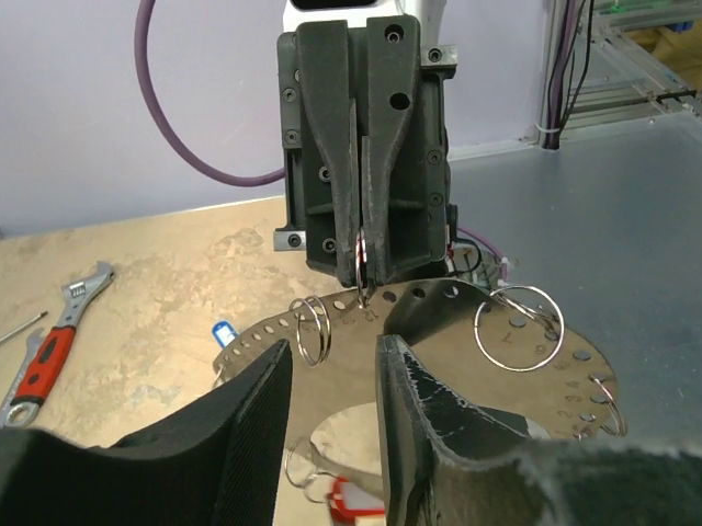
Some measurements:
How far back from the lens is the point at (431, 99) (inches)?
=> 8.2 in
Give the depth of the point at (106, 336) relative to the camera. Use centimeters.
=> 59.7 cm
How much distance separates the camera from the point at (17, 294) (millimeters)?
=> 686 mm
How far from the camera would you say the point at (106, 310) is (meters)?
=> 0.634 m
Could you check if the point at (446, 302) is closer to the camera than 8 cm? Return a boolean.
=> False
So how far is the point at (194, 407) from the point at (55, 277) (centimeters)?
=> 73.1 cm
